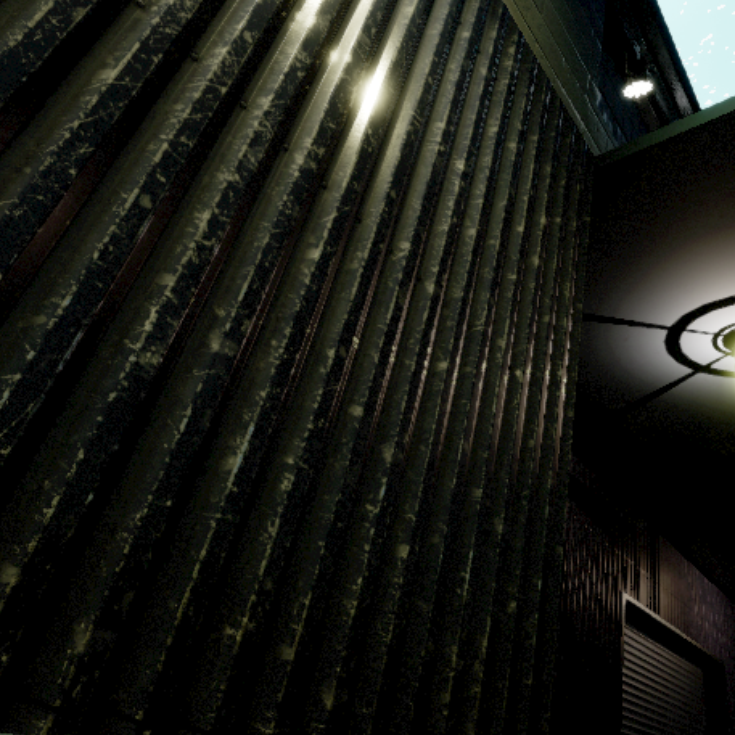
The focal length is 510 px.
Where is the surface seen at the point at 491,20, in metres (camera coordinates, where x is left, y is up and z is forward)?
(-0.62, 1.77, 2.68)

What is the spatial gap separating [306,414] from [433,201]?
3.53ft

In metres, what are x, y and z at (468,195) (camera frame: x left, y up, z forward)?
(-0.42, 0.73, 2.23)

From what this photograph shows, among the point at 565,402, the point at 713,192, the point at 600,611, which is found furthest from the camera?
the point at 600,611

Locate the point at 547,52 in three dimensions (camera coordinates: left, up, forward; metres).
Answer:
(-1.07, 1.90, 3.19)

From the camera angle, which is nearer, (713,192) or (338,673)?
(338,673)

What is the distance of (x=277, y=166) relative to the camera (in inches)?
57.5

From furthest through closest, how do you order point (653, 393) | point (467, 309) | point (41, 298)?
point (653, 393) > point (467, 309) > point (41, 298)

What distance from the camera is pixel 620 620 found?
7.40 meters

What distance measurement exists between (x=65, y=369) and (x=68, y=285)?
17cm

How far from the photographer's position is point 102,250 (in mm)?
1059

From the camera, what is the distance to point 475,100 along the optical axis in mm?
2411

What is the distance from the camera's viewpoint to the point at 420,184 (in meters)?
1.98

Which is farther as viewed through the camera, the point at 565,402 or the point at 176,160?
the point at 565,402

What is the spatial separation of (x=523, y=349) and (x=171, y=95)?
1722 mm

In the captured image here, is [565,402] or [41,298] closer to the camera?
[41,298]

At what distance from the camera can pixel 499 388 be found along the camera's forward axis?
215 cm

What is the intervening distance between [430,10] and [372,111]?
0.80 metres

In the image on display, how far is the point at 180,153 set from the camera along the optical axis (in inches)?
48.7

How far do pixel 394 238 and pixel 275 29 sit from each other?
731mm

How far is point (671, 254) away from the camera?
391 centimetres

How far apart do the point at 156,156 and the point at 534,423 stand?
5.99ft

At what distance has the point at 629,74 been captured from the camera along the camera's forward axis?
4.89 meters
